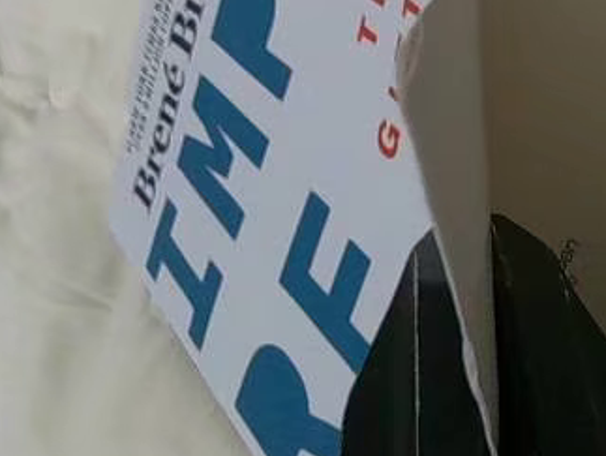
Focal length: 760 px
> How much farther from the viewer is the book seen at (259, 72) than the spot at (546, 449)?
a: 102 millimetres
b: 38 millimetres
c: 63 millimetres
d: 23 millimetres
a
> How much farther from the viewer is the spot at (286, 137) than the spot at (531, 346)?
a: 86 millimetres
b: 360 millimetres
c: 42 millimetres
d: 176 millimetres
a
> How much farther from the viewer is the spot at (194, 261) than the spot at (593, 385)?
a: 124 millimetres
b: 74 millimetres
a
> How much farther from the viewer is the spot at (242, 143) than the spot at (321, 289), in mm? No need to be exact.
27 millimetres.
> Judging from the image, how far is the spot at (242, 143) from the book seen at (259, 72), in mm? No need to be exact.
17 millimetres.
> Estimate the true distance between the spot at (194, 261) and the spot at (531, 346).
a: 38 millimetres
b: 71 millimetres
c: 21 millimetres
d: 130 millimetres
d
